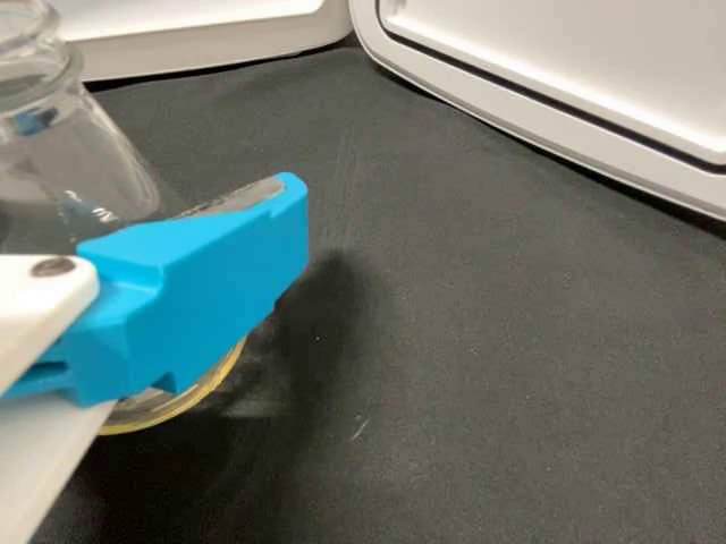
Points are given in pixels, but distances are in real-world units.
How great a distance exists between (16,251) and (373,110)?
21.6 centimetres

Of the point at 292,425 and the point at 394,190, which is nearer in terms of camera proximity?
the point at 292,425

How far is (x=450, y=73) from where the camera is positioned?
0.901 feet

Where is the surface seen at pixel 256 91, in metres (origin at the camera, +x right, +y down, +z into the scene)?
(-0.062, -0.112, 0.306)

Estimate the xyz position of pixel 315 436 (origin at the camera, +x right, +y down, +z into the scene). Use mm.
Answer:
(-14, 54, 164)

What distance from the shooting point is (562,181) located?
0.24 m

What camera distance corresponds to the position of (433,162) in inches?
10.11

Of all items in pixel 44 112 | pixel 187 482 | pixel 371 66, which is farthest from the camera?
pixel 371 66

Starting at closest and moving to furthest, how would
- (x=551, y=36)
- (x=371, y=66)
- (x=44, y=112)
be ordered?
(x=44, y=112)
(x=551, y=36)
(x=371, y=66)

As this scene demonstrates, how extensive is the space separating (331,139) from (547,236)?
0.12 metres

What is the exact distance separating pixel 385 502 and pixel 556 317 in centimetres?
9.6

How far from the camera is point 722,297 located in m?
0.20

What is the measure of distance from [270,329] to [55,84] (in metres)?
0.11

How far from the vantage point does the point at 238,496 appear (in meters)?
0.15

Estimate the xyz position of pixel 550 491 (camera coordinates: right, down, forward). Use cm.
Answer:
(5.8, 6.7, 15.2)

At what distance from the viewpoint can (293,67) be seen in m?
0.32

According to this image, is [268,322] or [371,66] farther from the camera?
[371,66]

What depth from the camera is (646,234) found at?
0.22m

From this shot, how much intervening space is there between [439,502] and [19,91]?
15.2cm

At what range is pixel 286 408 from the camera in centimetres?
17.1

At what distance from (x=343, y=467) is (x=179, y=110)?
23.2 cm

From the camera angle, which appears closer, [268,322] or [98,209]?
[98,209]

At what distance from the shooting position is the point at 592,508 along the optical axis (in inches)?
5.85
